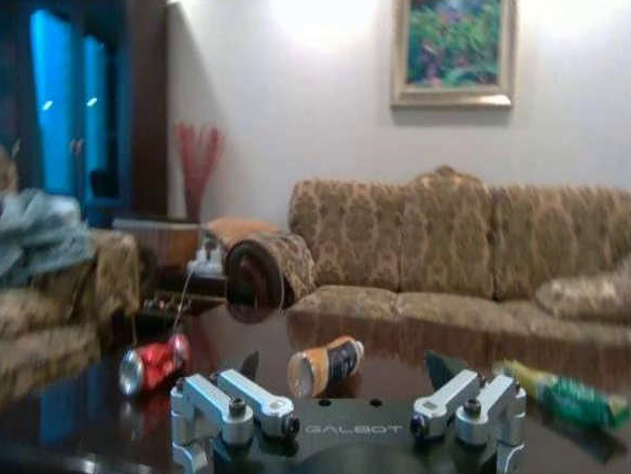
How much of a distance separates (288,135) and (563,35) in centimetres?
190.3

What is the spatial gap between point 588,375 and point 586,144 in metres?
1.911

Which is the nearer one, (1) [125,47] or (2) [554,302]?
(2) [554,302]

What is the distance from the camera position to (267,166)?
272.7 cm

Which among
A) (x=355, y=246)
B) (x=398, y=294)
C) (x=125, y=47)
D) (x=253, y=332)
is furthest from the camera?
(x=125, y=47)

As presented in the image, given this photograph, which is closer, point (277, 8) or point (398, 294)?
point (398, 294)

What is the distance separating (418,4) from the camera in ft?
7.910

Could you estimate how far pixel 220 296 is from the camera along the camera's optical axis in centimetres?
188.6

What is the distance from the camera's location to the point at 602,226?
1.843 metres

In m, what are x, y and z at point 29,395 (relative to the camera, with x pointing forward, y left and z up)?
(0.624, 0.508, -0.212)

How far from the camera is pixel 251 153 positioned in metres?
2.755

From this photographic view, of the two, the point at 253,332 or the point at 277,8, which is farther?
the point at 277,8

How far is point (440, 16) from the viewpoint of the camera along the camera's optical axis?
2.380 m

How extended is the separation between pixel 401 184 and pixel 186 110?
5.874 feet

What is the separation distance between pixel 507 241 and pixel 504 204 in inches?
6.87

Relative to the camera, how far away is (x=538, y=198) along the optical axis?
6.483 feet

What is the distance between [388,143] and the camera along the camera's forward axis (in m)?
2.508

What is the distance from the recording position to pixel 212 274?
76.02 inches

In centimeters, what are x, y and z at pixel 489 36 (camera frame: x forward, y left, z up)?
(231.0, -115.9, 100.4)

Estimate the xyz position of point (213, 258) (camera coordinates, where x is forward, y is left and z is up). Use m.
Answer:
(1.993, 0.576, -0.091)

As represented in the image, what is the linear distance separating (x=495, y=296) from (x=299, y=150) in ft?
5.052

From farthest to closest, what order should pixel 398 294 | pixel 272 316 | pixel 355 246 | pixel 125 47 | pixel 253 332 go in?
pixel 125 47, pixel 355 246, pixel 398 294, pixel 272 316, pixel 253 332

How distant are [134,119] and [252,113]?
2.798ft
